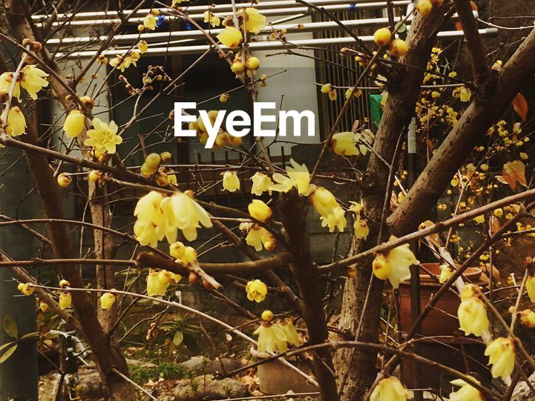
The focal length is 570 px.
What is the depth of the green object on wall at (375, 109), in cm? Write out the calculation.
Endpoints: (375, 93), (377, 128)
True span ≈ 23.8 cm
Apparent span = √((377 − 375)² + (128 − 93)²) = 35 px
Distance from the camera = focal length × true span / apparent span = 570 × 23.8 / 35 = 387.6 cm
